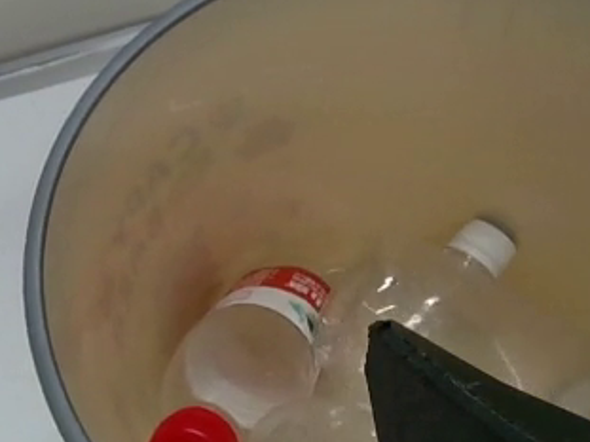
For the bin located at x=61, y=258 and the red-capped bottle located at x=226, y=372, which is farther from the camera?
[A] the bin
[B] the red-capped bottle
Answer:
B
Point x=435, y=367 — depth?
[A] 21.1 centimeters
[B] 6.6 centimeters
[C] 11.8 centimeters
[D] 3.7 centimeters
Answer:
C
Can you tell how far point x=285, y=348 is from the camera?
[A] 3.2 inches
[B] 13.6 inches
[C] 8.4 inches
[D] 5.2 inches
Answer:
B
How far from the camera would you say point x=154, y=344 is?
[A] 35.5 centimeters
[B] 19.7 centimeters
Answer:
A
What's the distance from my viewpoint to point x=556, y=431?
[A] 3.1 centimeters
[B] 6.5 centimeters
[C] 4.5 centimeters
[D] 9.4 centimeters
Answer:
D
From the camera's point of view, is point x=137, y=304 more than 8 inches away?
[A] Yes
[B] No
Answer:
A
